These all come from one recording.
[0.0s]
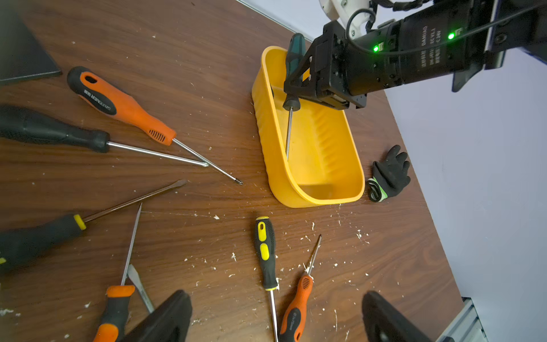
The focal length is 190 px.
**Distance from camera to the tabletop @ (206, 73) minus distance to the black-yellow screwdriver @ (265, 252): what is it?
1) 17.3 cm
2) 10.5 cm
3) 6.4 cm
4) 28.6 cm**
3

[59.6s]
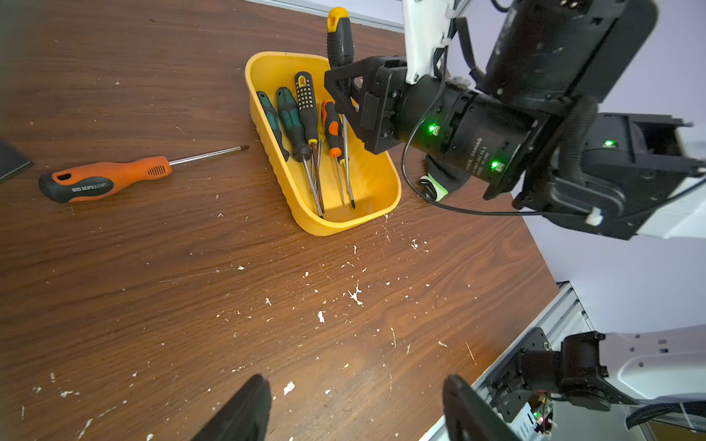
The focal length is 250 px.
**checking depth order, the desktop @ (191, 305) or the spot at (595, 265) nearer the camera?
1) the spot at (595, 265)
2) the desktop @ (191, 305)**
2

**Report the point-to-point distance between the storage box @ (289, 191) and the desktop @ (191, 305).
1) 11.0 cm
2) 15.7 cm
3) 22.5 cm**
2

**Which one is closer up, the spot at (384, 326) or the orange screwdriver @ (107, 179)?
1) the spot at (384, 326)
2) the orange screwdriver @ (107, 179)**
2

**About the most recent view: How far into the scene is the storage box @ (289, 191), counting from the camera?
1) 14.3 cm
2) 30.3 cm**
2

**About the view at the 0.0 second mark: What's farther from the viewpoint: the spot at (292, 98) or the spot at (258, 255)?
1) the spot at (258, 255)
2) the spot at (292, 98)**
2

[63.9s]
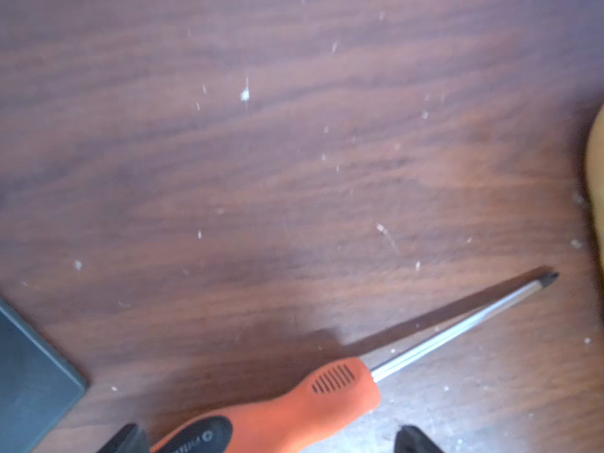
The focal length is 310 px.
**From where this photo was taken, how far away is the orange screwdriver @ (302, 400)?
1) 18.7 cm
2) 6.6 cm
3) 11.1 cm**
3

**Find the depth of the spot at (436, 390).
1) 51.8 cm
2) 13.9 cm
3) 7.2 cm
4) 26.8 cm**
2

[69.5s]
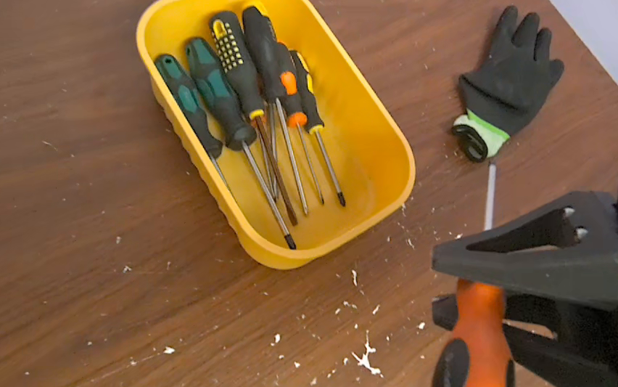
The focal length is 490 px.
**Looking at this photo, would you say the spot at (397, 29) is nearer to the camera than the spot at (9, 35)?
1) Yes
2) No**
2

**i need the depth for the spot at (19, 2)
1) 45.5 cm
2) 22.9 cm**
1

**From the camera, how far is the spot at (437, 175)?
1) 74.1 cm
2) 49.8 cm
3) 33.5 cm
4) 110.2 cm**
2

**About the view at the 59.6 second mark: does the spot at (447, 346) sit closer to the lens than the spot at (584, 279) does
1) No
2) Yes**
2

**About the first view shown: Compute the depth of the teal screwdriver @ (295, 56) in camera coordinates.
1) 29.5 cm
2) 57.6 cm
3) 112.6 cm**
1

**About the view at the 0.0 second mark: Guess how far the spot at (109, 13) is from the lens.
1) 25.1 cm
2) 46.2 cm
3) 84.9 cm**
1

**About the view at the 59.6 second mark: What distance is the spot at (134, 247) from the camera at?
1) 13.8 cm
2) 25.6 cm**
2

